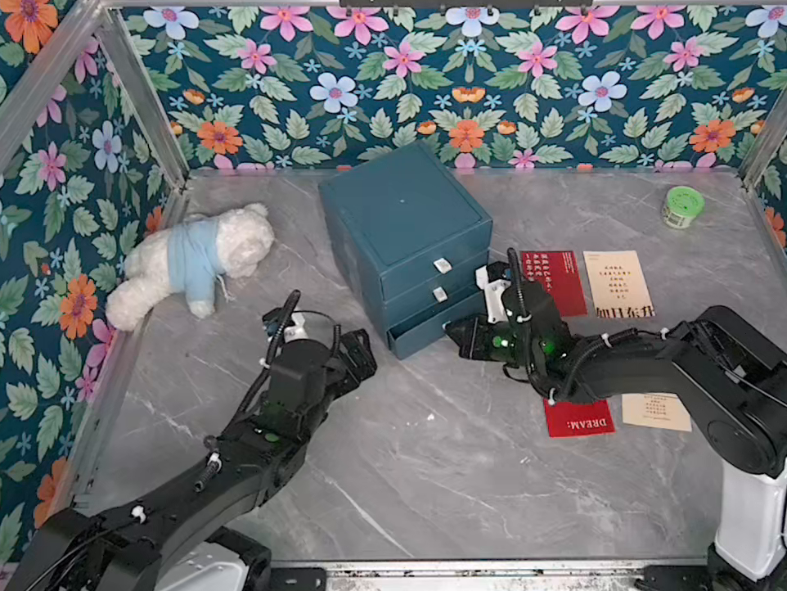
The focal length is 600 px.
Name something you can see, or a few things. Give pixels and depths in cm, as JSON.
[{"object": "cream postcard red text", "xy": [618, 281], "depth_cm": 106.0}, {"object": "green lidded small cup", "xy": [683, 203], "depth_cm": 111.4}, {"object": "white teddy bear blue shirt", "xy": [191, 257], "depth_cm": 99.3}]
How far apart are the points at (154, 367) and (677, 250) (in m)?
0.93
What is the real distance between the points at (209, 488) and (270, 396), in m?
0.14
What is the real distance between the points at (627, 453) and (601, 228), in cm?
42.3
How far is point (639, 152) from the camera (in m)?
1.23
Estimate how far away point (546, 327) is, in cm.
76.3
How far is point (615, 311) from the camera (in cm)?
102.0
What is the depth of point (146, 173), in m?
1.16
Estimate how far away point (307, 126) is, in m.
1.18
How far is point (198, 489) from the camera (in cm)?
53.4
